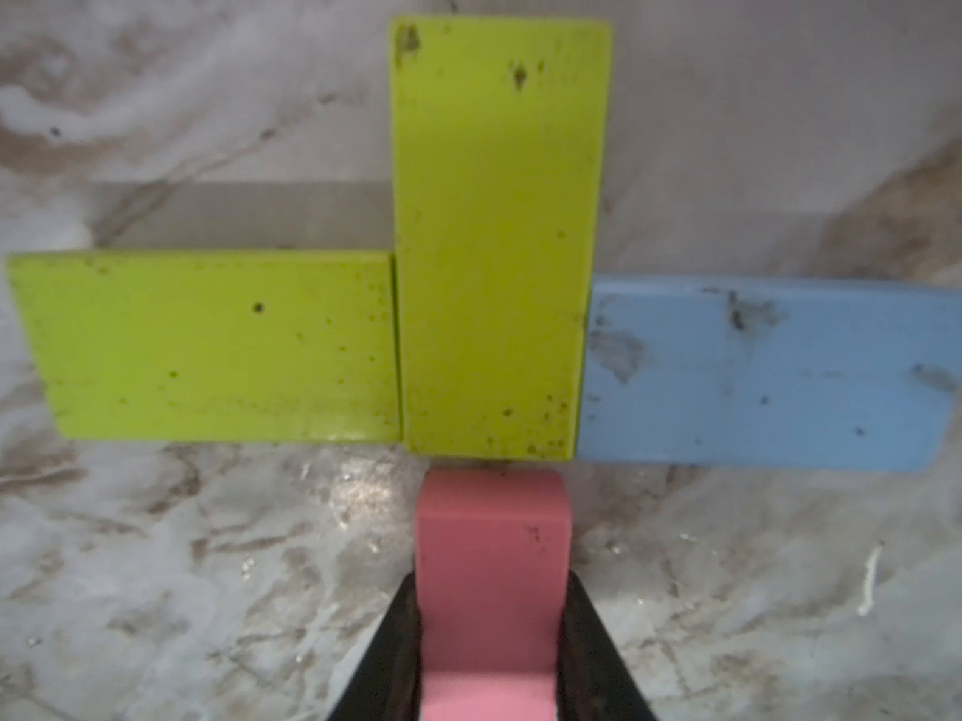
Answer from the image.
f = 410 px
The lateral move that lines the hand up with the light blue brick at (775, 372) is 2 inches to the right.
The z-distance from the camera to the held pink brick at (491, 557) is 3 inches.
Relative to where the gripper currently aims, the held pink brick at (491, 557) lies 0 inches to the left and 1 inch up.
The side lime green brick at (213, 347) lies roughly 3 inches from the fingertips.
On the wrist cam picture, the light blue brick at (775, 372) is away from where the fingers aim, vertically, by 2 inches up.
